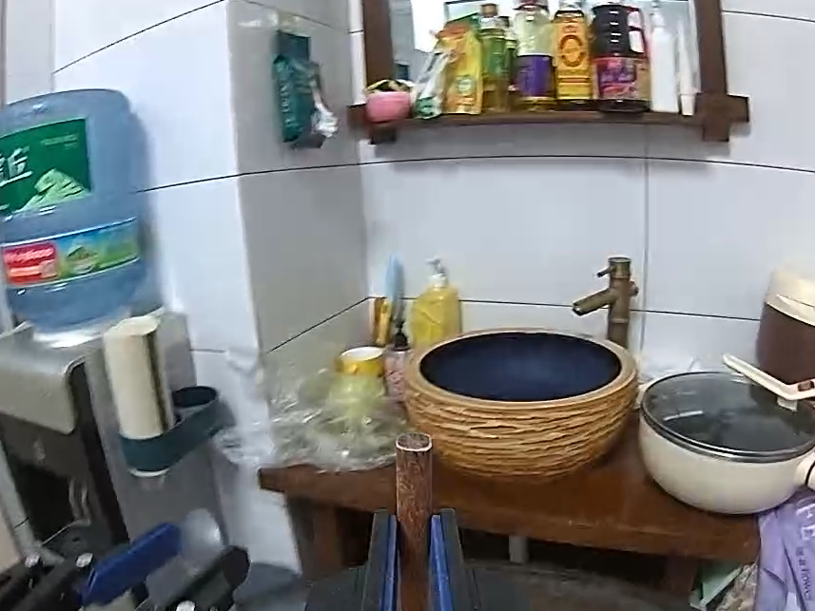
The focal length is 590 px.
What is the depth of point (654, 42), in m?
0.823
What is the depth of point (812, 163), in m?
0.848
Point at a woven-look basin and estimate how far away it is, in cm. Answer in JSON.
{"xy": [507, 403], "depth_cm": 79.4}
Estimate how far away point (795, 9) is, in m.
0.749
